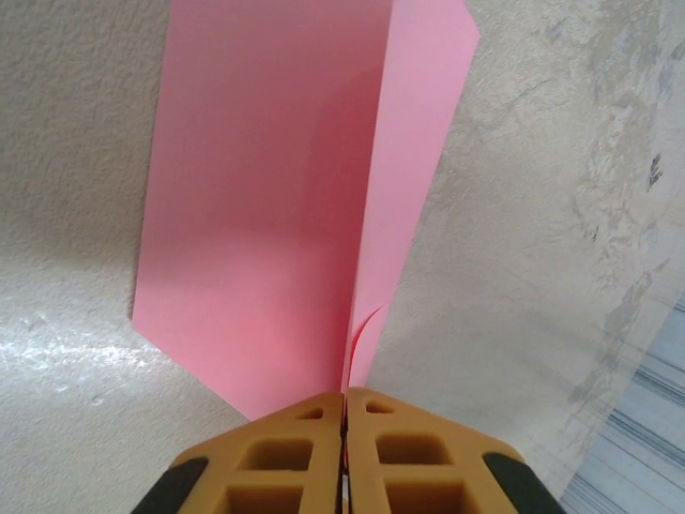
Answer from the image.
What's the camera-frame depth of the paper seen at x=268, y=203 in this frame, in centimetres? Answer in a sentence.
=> The paper seen at x=268, y=203 has a depth from the camera of 11.7 cm.
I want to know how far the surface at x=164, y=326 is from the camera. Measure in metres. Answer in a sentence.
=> From the viewpoint of this photo, the surface at x=164, y=326 is 0.114 m away.
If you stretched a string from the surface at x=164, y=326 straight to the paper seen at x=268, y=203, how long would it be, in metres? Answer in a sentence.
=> distance from the surface at x=164, y=326 to the paper seen at x=268, y=203 is roughly 0.044 m
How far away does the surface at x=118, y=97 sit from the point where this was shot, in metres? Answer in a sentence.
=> The z-distance from the camera to the surface at x=118, y=97 is 0.087 m.
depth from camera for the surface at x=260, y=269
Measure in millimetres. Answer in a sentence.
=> The surface at x=260, y=269 is at a depth of 124 mm.
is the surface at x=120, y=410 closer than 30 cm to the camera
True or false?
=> true
